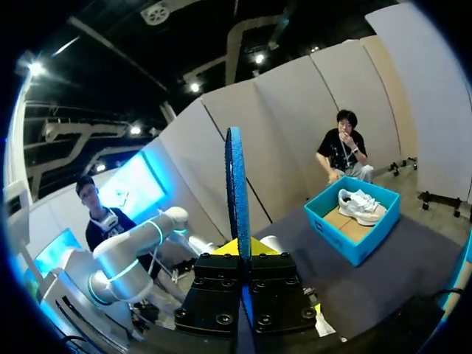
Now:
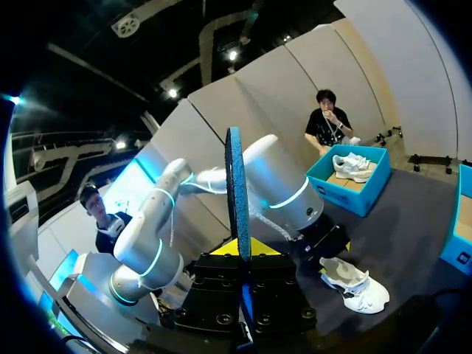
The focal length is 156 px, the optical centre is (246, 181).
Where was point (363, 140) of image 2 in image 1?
[376, 168]
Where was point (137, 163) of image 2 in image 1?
[142, 157]
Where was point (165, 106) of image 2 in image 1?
[185, 99]
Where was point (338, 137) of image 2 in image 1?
[350, 162]
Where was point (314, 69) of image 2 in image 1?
[337, 86]
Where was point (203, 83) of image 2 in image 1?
[226, 82]
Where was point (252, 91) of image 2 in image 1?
[270, 100]
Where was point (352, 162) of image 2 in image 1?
[359, 202]
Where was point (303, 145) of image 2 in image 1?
[313, 164]
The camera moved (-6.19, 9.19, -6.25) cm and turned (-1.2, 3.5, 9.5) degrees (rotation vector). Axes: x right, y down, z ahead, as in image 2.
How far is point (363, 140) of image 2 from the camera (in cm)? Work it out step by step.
Same point in image 1: (376, 168)
Lens distortion: too large to triangulate
Estimated depth ≈ 180.8 cm
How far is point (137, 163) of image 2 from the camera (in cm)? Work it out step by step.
Same point in image 1: (142, 157)
Lens distortion: too large to triangulate
Estimated depth ≈ 157.7 cm
